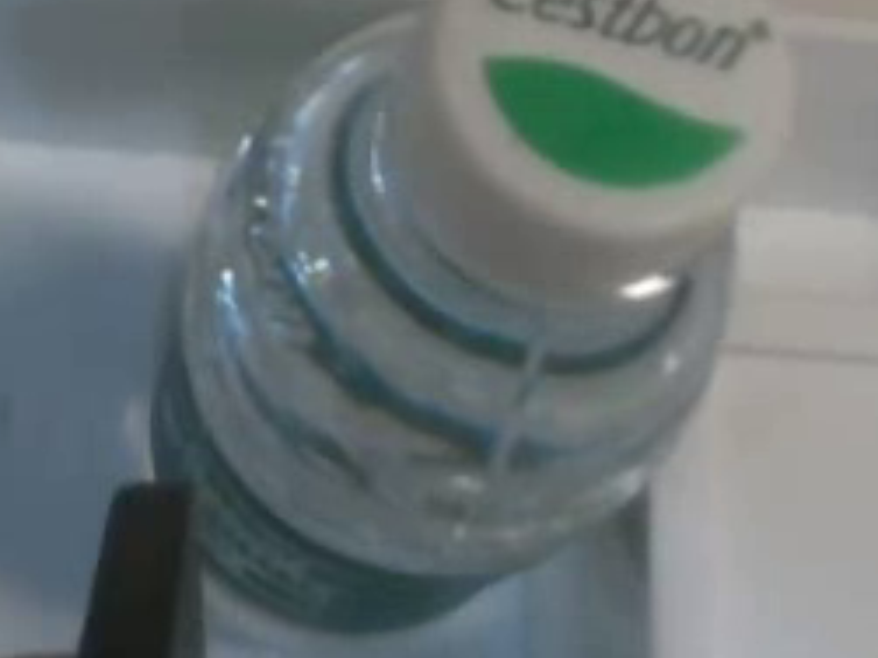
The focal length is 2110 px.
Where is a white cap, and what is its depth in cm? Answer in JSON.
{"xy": [596, 89], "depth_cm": 17.3}
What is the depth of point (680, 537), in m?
0.28
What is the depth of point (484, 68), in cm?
17.4
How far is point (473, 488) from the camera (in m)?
0.22
